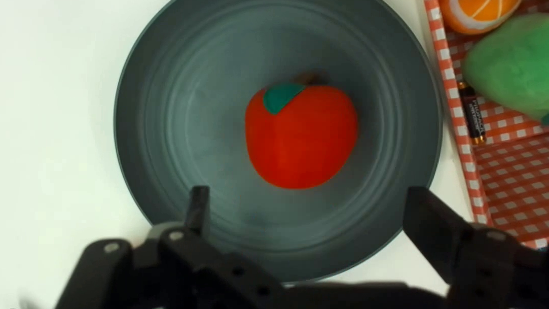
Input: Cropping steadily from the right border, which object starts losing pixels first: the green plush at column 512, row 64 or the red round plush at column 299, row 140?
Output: The green plush
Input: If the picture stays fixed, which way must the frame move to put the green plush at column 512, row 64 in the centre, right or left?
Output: Right
